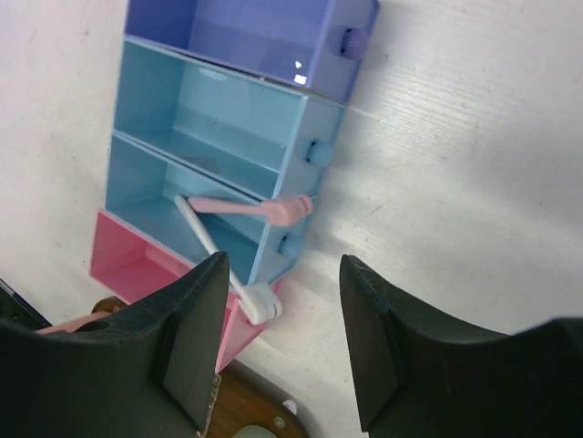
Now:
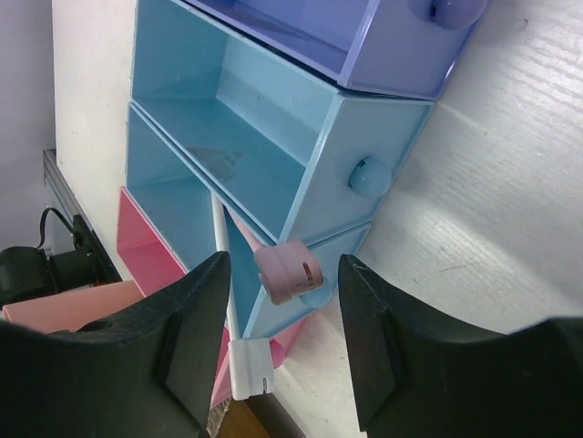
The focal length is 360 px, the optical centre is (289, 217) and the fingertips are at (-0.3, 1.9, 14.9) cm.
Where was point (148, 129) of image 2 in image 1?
[135, 149]
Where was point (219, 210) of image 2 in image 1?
[194, 216]
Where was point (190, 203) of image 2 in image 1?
[167, 215]
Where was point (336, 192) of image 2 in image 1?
[301, 165]
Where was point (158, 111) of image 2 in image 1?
[139, 136]
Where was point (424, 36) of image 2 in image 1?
[338, 65]
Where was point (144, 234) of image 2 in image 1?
[123, 251]
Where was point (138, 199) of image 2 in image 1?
[120, 215]
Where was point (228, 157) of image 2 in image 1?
[209, 160]
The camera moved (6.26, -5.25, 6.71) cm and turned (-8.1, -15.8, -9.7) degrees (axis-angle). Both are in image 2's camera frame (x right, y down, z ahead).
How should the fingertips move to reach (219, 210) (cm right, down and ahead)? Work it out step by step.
In image 1: (194, 216)
Lens distortion: small
Corrected for the turn = (194, 216) rotated by (8.1, 15.8, 9.7) degrees = (300, 158)
Disparity in x = 300 − 219 = 81 px
Pixels from centre = 300 − 289 = 11 px
Depth = (focal length × move right − pixels from centre × move ahead) / disparity = (360 × 6.26 − 11 × 6.71) / 81 = (2253.6 − 73.81) / 81 = 2179.79 / 81 = 26.9 cm
Right of the camera = (x − centre x) × depth / focal length = (219 − 289) × 26.9 / 360 = -5.2 cm
Down from the camera = (y − centre y) × depth / focal length = (210 − 217) × 26.9 / 360 = -0.5 cm
From the fingertips = (right, down, depth) − fingertips = (-5.2, -0.5, 26.9) − (-0.3, 1.9, 14.9) = (-4.9, -2.4, 12.0) cm
Between the fingers? no
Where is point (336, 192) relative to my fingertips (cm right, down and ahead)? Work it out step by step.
In image 1: (301, 165)
Lens distortion: small
Corrected for the turn = (301, 165) rotated by (8.1, 15.8, 9.7) degrees = (420, 119)
Disparity in x = 420 − 336 = 84 px
Pixels from centre = 420 − 289 = 131 px
Depth = (focal length × move right − pixels from centre × move ahead) / disparity = (360 × 6.26 − 131 × 6.71) / 84 = (2253.6 − 879.01) / 84 = 1374.59 / 84 = 16.4 cm
Right of the camera = (x − centre x) × depth / focal length = (336 − 289) × 16.4 / 360 = 2.1 cm
Down from the camera = (y − centre y) × depth / focal length = (192 − 217) × 16.4 / 360 = -1.1 cm
From the fingertips = (right, down, depth) − fingertips = (2.1, -1.1, 16.4) − (-0.3, 1.9, 14.9) = (2.4, -3.0, 1.5) cm
Between the fingers? no
